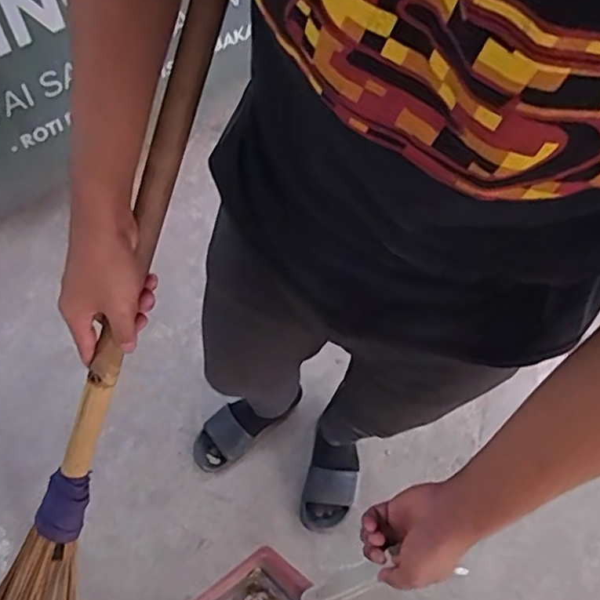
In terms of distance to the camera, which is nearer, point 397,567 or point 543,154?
point 543,154

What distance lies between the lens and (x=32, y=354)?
54.36 inches

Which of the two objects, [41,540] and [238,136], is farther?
[41,540]

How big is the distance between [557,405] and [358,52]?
1.008ft

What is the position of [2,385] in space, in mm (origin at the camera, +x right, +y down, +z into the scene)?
(-708, 203, 1335)

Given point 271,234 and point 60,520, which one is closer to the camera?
point 271,234

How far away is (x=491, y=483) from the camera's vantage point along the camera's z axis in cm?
48.0

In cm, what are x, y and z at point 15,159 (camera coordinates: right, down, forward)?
(-69.7, -34.1, 142.4)

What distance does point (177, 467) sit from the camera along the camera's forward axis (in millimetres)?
1293

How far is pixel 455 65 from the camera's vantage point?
21.9 cm

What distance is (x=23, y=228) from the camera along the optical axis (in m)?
1.53

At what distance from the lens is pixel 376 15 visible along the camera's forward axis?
0.23 metres

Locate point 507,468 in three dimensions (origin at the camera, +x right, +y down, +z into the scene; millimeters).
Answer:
(159, 132, 470)

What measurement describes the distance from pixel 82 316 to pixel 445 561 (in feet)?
1.24

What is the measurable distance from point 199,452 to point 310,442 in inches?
9.74

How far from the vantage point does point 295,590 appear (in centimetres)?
92.3

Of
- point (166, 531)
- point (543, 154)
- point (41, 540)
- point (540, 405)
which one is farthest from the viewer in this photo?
point (166, 531)

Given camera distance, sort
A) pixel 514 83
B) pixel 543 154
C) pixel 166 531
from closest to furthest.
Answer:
1. pixel 514 83
2. pixel 543 154
3. pixel 166 531

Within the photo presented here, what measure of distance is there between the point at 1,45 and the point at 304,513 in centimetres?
117.9

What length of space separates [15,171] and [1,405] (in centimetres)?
57.8

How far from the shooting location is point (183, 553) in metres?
1.20

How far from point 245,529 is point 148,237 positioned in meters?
0.91

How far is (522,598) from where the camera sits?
1.21 meters
